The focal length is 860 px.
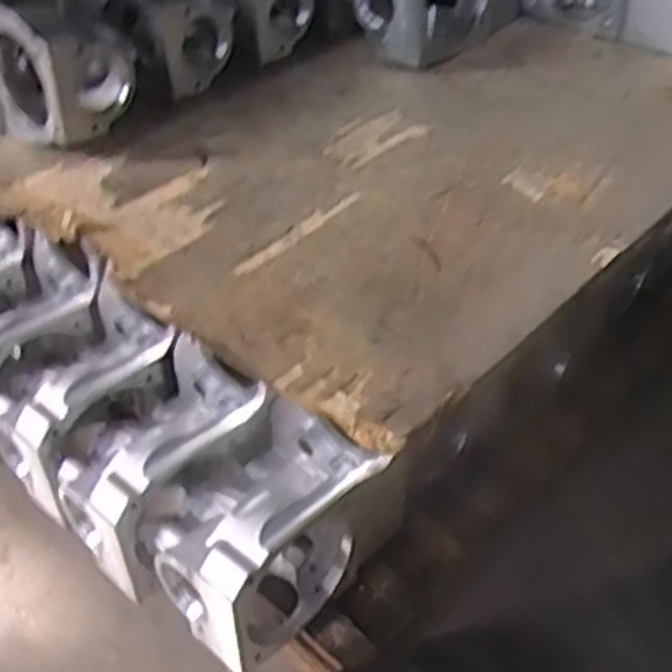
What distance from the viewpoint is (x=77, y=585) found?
1.198 meters

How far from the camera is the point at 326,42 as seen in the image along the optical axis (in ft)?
4.522

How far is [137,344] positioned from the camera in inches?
42.19

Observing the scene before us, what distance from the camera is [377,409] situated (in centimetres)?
76.5

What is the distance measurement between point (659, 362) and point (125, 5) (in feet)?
3.252

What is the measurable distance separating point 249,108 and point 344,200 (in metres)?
0.287

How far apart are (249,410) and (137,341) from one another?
0.180m

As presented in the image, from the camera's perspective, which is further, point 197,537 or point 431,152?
point 431,152

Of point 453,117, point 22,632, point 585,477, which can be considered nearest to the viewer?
point 22,632

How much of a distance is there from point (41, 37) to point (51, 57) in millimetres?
26

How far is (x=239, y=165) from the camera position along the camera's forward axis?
1.098 m

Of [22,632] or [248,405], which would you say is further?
[22,632]

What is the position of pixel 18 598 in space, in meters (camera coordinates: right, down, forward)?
(-0.436, 0.361, 1.186)

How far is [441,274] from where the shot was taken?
0.917 m

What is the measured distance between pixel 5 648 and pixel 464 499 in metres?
0.616

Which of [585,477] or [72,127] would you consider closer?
[72,127]

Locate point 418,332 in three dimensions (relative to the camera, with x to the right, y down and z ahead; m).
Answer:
(0.083, -0.003, 0.856)

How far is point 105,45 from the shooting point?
43.00 inches

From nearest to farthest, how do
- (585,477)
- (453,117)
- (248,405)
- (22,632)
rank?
1. (248,405)
2. (22,632)
3. (453,117)
4. (585,477)

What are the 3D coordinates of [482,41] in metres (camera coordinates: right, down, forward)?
(0.236, -0.473, 1.390)

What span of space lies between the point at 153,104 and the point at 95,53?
10.6 centimetres

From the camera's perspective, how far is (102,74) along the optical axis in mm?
1111

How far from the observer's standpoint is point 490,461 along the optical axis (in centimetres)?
115.4
